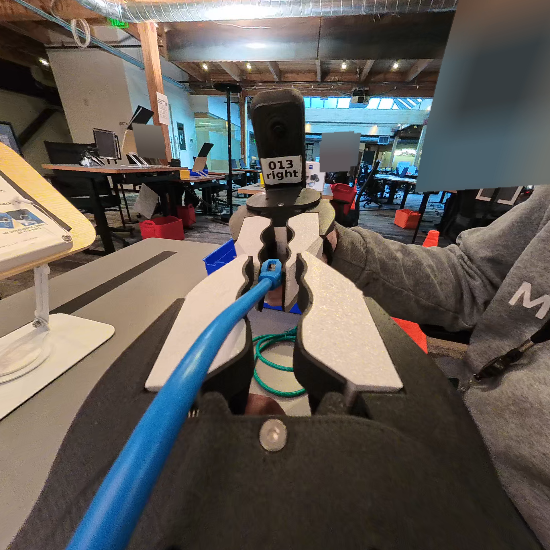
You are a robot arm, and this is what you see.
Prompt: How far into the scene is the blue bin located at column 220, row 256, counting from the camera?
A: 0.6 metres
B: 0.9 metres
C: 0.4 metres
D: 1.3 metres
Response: A: 0.6 metres

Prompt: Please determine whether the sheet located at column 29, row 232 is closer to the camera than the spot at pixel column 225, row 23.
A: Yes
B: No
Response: A: Yes

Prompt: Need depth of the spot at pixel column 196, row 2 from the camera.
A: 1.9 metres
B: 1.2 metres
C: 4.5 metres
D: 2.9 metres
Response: D: 2.9 metres

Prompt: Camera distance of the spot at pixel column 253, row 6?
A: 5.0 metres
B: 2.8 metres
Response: B: 2.8 metres

